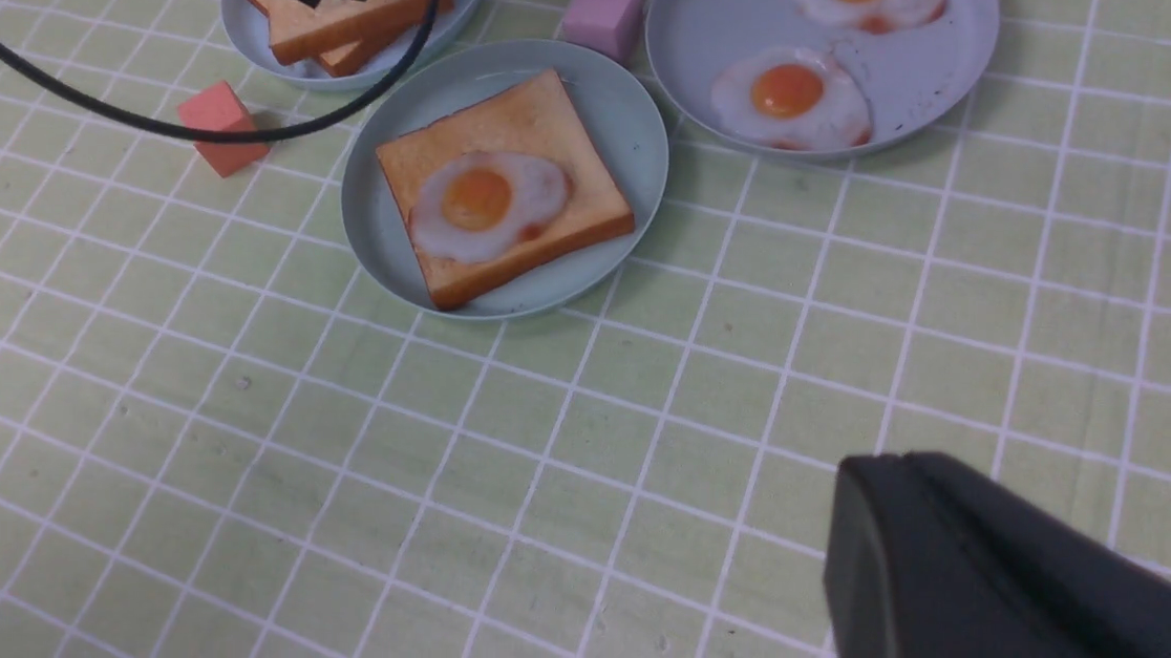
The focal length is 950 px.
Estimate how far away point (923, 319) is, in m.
0.456
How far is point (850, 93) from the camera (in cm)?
51.7
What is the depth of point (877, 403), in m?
0.442
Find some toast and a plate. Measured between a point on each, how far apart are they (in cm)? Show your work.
Toast: pixel (525, 121), depth ≈ 54.2 cm
Plate: pixel (473, 73), depth ≈ 57.9 cm
Gap in the image plane ≈ 4.7 cm
Depth gap = 57.9 − 54.2 = 3.7 cm
Distance = √(gap in the image plane² + depth gap²) = √(4.7² + 3.7²) = 6.0 cm
